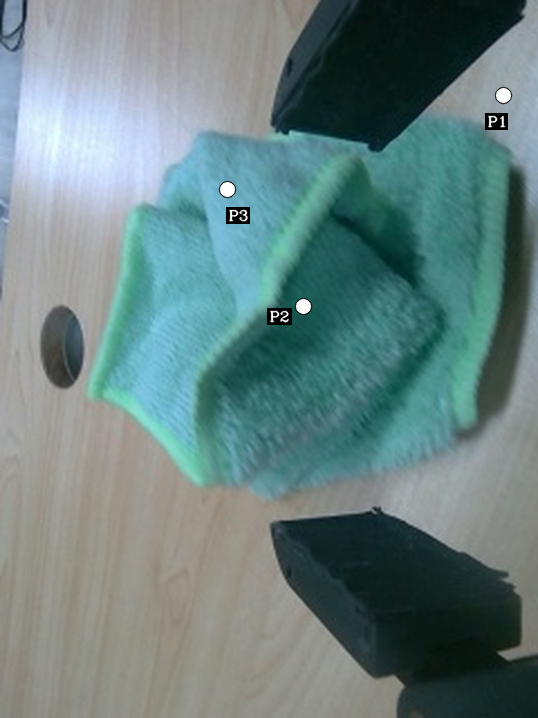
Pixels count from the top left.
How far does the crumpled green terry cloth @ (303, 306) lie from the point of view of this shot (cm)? 13.3
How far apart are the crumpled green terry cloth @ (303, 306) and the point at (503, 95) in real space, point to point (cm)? 8.5
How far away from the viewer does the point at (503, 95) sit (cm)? 14.1
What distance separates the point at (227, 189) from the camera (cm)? 12.7
